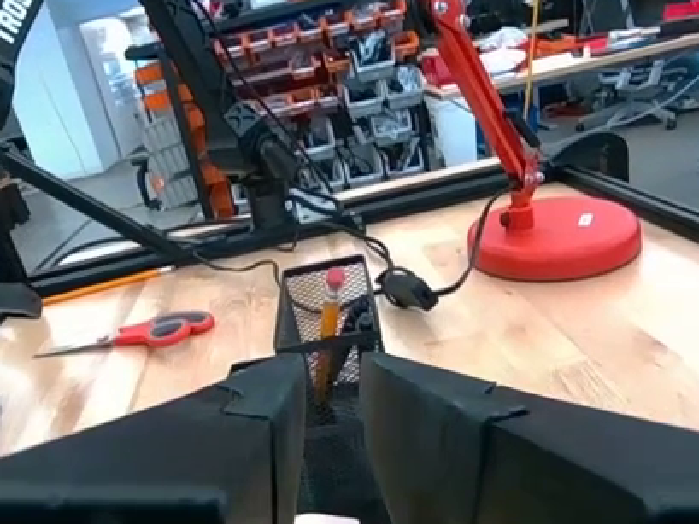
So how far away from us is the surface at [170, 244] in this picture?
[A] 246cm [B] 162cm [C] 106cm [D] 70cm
[D]
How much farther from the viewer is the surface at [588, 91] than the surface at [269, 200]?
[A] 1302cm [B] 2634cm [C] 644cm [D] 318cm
[D]
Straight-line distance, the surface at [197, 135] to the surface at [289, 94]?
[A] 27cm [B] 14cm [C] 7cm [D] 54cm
[D]
